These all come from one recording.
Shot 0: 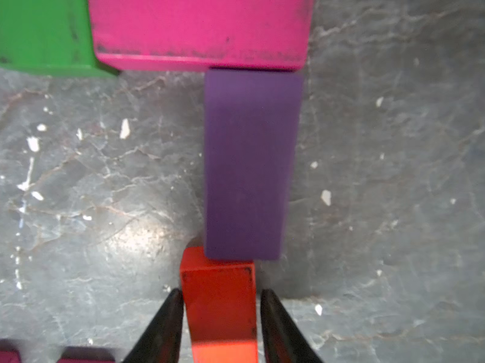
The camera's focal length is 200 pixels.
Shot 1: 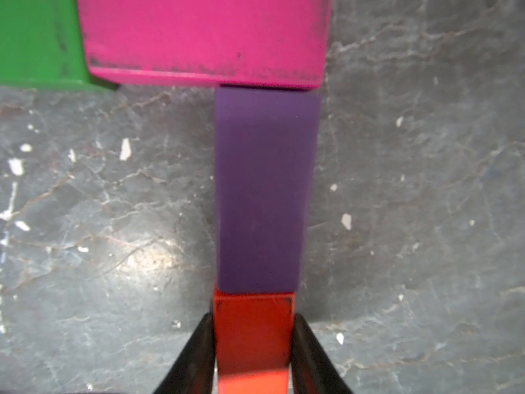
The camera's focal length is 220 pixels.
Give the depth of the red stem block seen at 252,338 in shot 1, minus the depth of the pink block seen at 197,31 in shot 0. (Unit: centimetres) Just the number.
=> 2.5
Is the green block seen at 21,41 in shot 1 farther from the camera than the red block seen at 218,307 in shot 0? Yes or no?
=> No.
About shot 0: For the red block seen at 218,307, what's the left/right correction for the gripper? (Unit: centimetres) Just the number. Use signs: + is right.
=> -0.3
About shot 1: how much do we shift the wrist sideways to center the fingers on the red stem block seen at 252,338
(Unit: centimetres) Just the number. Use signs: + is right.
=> -0.2
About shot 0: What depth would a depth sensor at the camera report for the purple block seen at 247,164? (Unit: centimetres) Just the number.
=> 6.6
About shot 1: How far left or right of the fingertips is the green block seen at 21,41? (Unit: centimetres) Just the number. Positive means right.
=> -5.6
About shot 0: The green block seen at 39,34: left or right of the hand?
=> left
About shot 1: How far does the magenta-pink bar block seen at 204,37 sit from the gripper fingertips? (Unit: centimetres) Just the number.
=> 9.7
